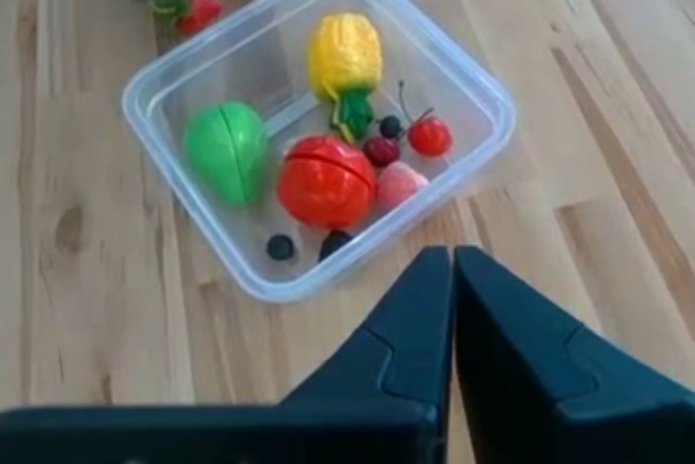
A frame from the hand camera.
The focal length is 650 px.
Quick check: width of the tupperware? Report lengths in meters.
0.200
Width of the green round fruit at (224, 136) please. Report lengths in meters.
0.049
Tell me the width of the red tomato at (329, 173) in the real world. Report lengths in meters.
0.053
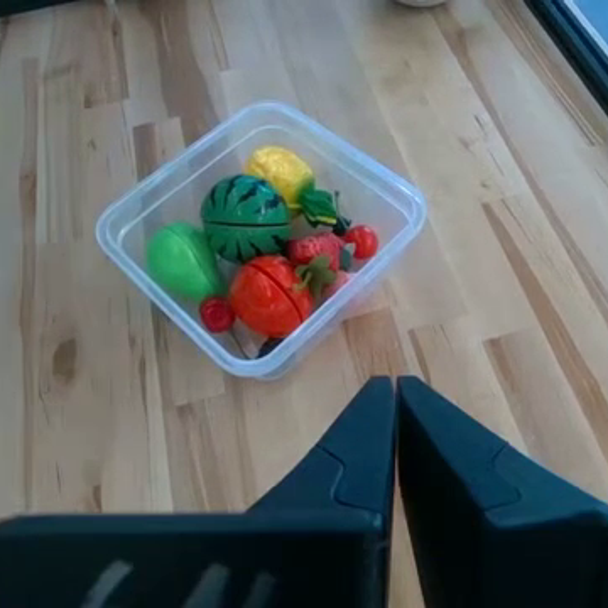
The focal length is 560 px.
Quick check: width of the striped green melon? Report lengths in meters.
0.056
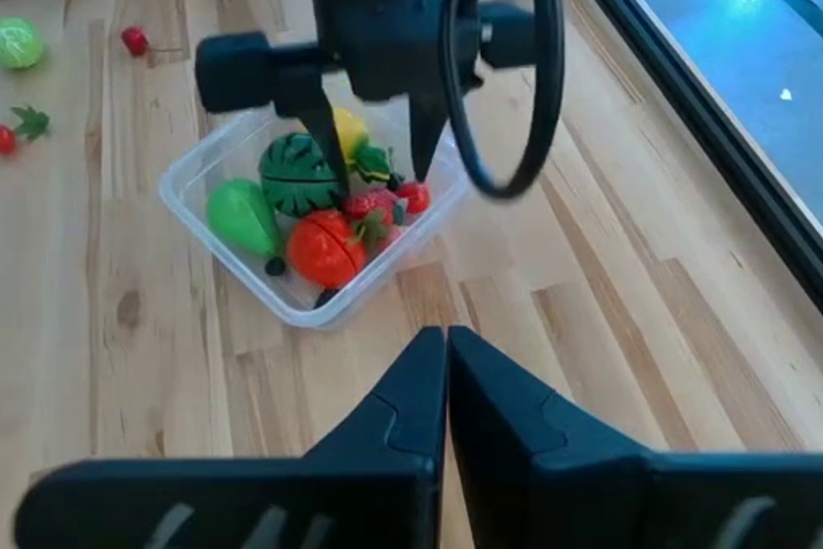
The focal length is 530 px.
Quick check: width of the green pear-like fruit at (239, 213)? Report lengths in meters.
0.047
